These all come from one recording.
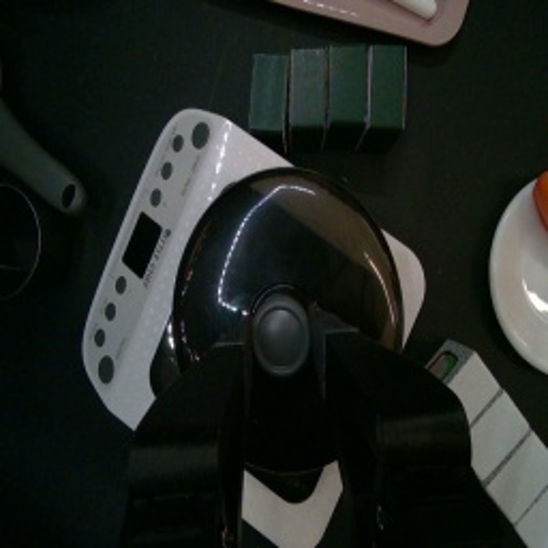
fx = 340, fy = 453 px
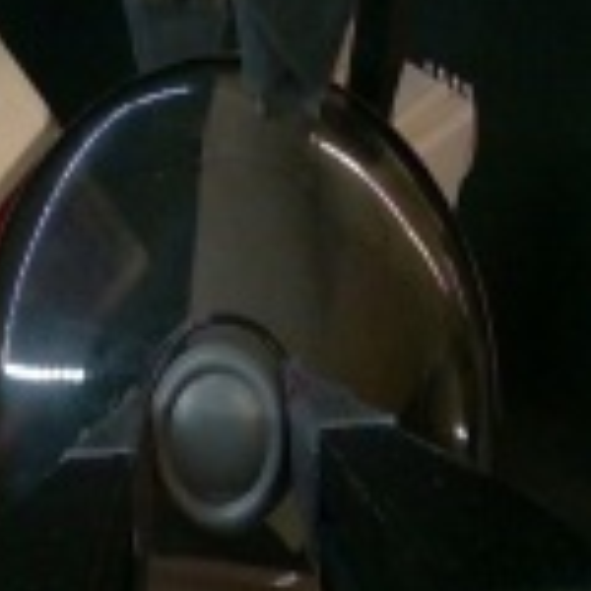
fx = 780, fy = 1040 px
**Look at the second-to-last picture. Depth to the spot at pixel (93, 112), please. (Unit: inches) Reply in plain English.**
The spot at pixel (93, 112) sits 10.3 inches from the camera.

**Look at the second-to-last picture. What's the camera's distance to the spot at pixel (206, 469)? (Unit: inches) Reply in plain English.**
The depth of the spot at pixel (206, 469) is 2.7 inches.

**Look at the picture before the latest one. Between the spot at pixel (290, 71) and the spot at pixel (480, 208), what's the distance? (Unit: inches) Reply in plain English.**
Going straight from the spot at pixel (290, 71) to the spot at pixel (480, 208) covers 5.9 inches.

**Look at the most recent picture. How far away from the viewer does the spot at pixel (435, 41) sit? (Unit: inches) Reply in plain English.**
The distance from the camera to the spot at pixel (435, 41) comes out to 16.3 inches.

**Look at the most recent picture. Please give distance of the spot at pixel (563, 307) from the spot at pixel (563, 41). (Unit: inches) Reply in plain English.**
Straight-line distance, the spot at pixel (563, 307) to the spot at pixel (563, 41): 4.3 inches.

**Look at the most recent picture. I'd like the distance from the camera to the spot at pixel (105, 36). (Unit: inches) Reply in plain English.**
The spot at pixel (105, 36) lies at roughly 18.7 inches from the camera.

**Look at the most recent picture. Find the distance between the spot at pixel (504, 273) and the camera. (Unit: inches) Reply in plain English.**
Seen from the camera, the spot at pixel (504, 273) lies at a depth of 14.1 inches.

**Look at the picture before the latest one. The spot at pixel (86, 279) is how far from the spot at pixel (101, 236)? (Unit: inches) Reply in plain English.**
Measured point to point, the spot at pixel (101, 236) and the spot at pixel (86, 279) are 1.1 inches apart.

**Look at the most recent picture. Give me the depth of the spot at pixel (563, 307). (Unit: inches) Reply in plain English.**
The distance between the lens and the spot at pixel (563, 307) is 13.7 inches.

